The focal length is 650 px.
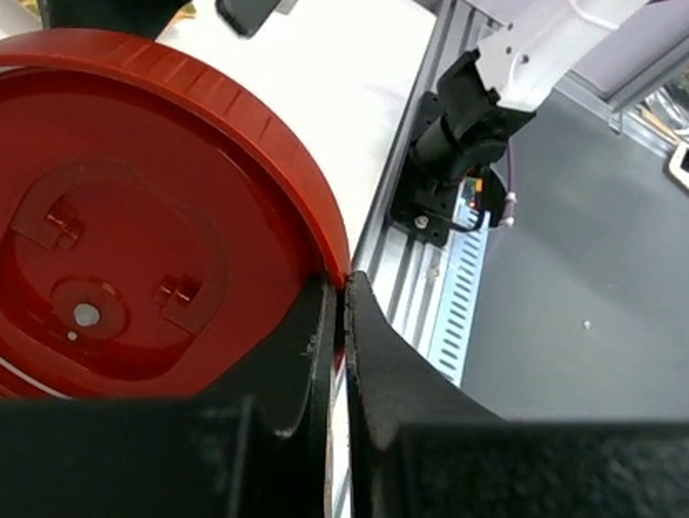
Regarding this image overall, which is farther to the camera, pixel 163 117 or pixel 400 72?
pixel 400 72

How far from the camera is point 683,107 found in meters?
1.002

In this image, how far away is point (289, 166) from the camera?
0.429 feet

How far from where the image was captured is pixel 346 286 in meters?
0.135

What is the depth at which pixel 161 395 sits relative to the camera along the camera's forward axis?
0.601ft

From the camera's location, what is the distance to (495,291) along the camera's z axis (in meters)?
0.675

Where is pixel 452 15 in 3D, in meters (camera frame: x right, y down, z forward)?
(0.146, -0.329, 0.854)

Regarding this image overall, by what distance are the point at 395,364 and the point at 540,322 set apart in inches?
24.74

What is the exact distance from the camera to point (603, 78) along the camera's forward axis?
0.932 metres

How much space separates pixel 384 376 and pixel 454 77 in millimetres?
554

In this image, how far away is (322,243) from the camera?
0.446ft

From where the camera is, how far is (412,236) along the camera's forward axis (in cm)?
65.4

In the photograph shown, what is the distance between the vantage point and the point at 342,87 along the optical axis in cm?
70.3

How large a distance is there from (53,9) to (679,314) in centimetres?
78.8

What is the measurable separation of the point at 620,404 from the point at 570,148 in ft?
1.102

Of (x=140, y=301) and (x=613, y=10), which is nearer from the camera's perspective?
(x=140, y=301)

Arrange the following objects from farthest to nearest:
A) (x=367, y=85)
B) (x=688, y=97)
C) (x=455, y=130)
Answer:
(x=688, y=97)
(x=367, y=85)
(x=455, y=130)

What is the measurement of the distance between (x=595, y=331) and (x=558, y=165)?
221 mm

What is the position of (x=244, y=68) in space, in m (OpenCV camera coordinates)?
(-0.102, -0.194, 0.647)

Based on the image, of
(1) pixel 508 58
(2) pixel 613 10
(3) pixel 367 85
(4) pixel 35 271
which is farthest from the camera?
(3) pixel 367 85

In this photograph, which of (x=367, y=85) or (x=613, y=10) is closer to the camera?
(x=613, y=10)

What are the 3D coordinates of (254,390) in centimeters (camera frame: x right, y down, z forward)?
(-1.1, 1.6, 8.3)

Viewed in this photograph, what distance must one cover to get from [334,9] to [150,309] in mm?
666
